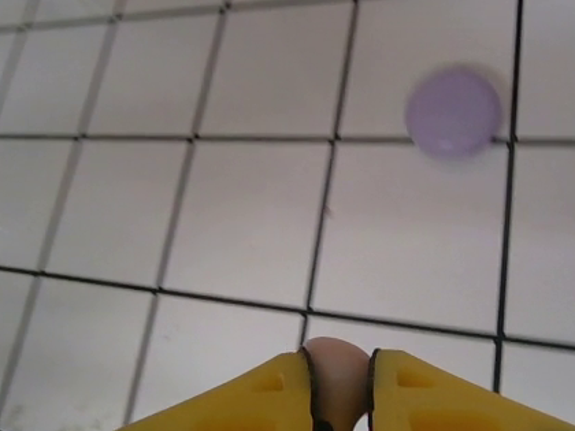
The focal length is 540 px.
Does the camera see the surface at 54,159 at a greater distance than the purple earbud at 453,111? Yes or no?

Yes

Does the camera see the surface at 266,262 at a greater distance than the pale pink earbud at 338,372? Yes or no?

Yes

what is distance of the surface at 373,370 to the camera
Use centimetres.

About 8.2 centimetres

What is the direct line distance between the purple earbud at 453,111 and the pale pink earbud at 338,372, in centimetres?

About 20.9 centimetres

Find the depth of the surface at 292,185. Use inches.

About 12.6 inches

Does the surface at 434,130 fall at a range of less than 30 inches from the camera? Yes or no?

Yes

